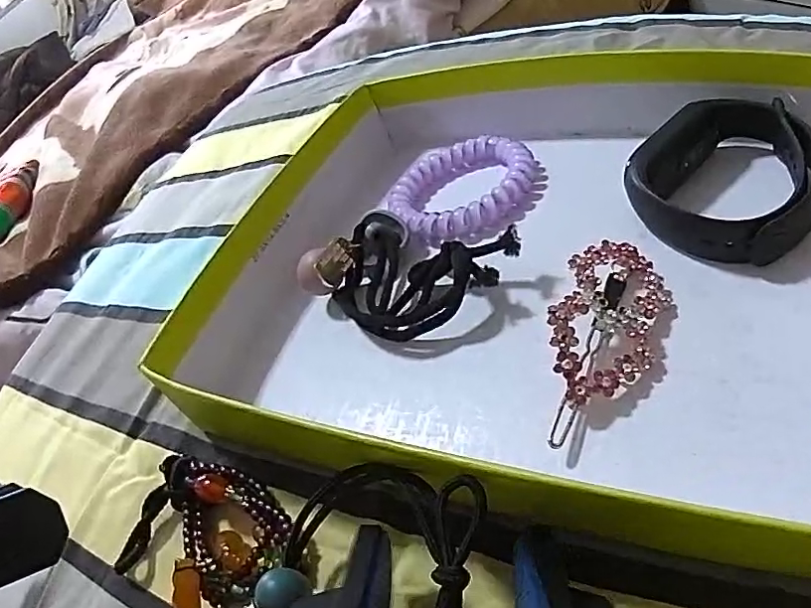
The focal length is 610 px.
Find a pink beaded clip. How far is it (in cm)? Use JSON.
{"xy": [625, 306], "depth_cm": 14.9}
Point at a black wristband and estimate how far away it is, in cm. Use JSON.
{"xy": [663, 163], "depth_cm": 16.1}
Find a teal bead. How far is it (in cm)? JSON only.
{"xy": [277, 579], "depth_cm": 13.0}
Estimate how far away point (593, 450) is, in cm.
13.4
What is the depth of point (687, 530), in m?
0.096
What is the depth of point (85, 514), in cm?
18.7
